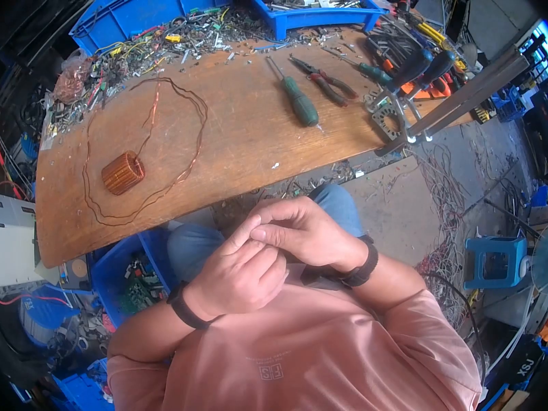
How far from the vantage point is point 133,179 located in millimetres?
290

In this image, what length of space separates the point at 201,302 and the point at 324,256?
5.97 inches

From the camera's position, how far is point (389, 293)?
0.27 metres

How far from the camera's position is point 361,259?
0.23 metres

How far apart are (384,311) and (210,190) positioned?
0.35 metres

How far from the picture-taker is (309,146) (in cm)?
35.1

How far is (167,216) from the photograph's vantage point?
32.5 centimetres

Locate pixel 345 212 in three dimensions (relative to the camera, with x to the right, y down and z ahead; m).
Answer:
(0.189, 0.018, 0.535)

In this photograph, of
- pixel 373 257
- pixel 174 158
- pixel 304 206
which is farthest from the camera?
pixel 174 158

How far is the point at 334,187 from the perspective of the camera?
59.5 centimetres

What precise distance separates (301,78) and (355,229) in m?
0.39

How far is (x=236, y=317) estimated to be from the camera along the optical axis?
0.26m

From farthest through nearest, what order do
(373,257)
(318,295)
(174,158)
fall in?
(174,158), (318,295), (373,257)

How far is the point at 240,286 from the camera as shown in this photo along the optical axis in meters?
0.20

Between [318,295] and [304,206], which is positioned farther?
[318,295]

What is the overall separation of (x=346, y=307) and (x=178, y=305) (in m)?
0.23

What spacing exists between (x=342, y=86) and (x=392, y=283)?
36.8cm

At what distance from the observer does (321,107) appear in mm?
361

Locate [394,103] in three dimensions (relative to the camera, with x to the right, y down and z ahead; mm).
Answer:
(209, -174, 290)

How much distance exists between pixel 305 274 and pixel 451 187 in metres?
1.45

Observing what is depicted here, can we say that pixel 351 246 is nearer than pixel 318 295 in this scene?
Yes

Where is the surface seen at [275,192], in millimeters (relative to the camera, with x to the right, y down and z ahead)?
(9, -67, 1084)

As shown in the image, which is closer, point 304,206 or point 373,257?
point 304,206
